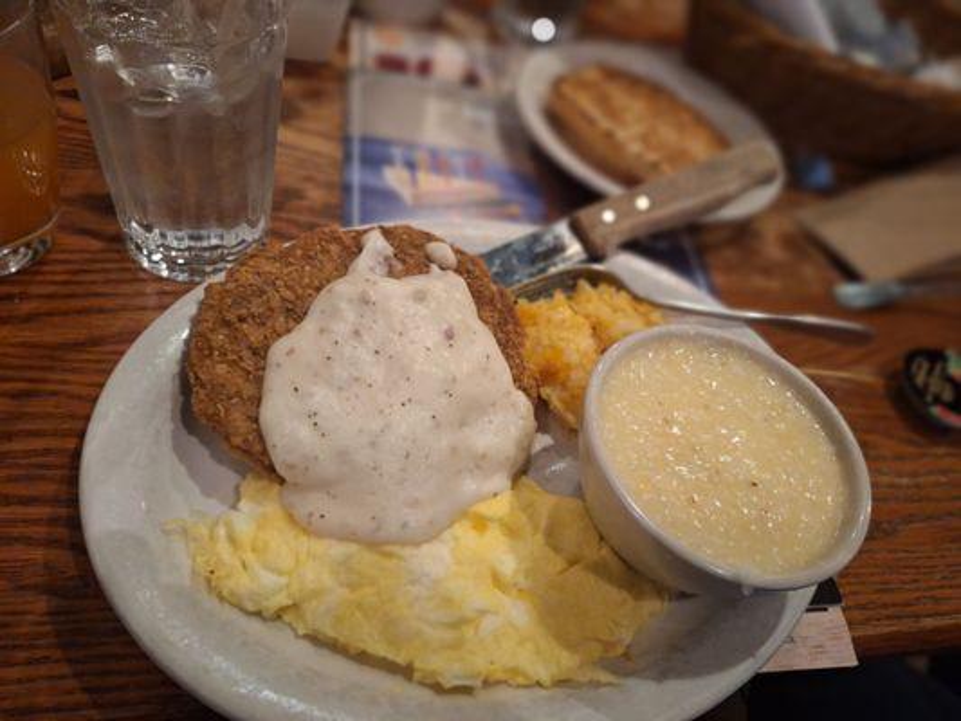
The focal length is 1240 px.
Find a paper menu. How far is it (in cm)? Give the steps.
Location: (448, 141)
Endpoints: (350, 80), (711, 289)
Size in pixels = sqrt((711 - 350)^2 + (289 - 80)^2) = 417 px
Real size ≈ 22.1 cm
Depth = focal length * real size / size in pixels = 1240 * 22.1 / 417 = 65.7 cm
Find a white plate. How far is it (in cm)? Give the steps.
Location: (658, 74)
Endpoints: (521, 74), (781, 168)
Size in pixels = sqrt((781 - 521)^2 + (168 - 74)^2) = 276 px
Real size ≈ 16.0 cm
Depth = focal length * real size / size in pixels = 1240 * 16.0 / 276 = 71.9 cm
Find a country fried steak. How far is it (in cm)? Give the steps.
Location: (285, 305)
Endpoints: (188, 355), (484, 269)
Size in pixels = sqrt((484 - 188)^2 + (355 - 269)^2) = 308 px
Real size ≈ 11.0 cm
Depth = focal length * real size / size in pixels = 1240 * 11.0 / 308 = 44.3 cm
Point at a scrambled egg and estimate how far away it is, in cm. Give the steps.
Location: (439, 588)
Endpoints: (193, 559), (658, 610)
Size in pixels = sqrt((658 - 193)^2 + (610 - 559)^2) = 468 px
Real size ≈ 15.6 cm
Depth = focal length * real size / size in pixels = 1240 * 15.6 / 468 = 41.3 cm
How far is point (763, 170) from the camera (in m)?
0.604
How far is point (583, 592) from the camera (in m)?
0.425
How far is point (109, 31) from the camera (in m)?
0.445
